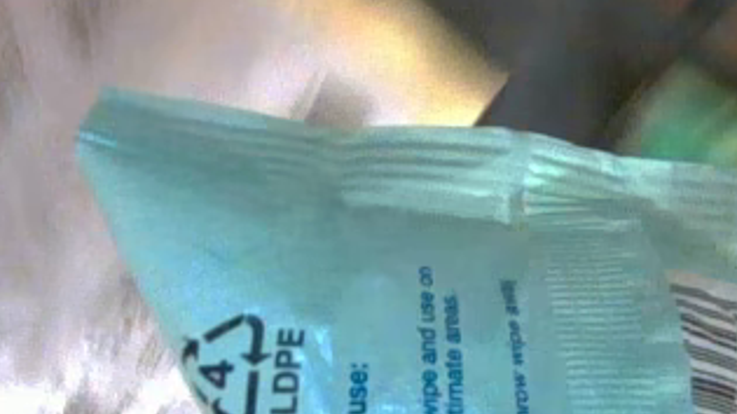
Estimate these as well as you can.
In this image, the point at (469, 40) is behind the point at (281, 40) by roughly 0.031 metres.
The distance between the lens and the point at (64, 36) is 0.157 metres.
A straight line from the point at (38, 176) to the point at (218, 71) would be 0.041 metres long.
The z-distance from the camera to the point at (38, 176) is 0.157 metres.
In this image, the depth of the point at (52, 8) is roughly 0.156 metres.
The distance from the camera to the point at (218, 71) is 0.171 metres.
